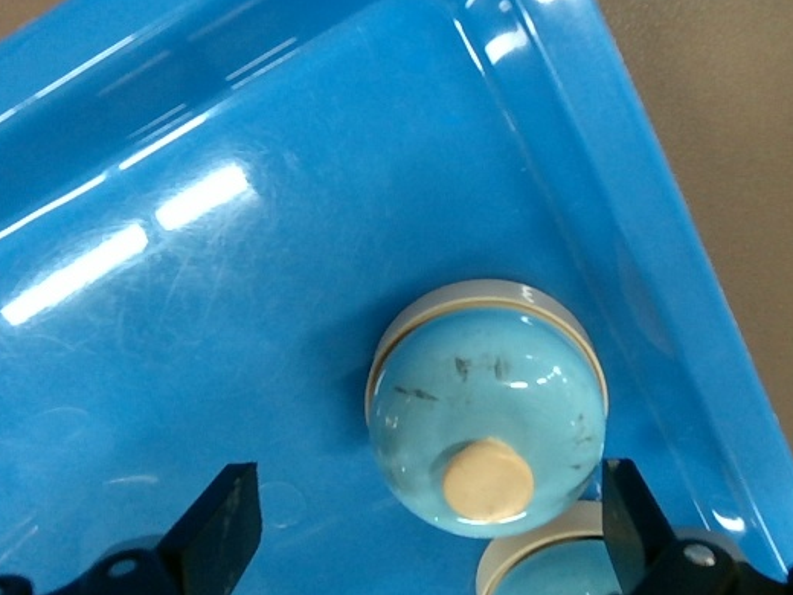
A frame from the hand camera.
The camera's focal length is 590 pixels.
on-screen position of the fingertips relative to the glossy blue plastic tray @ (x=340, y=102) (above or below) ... below
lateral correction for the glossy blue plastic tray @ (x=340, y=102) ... left
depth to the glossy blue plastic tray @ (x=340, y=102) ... 14.7 centimetres
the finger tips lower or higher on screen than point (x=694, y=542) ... higher
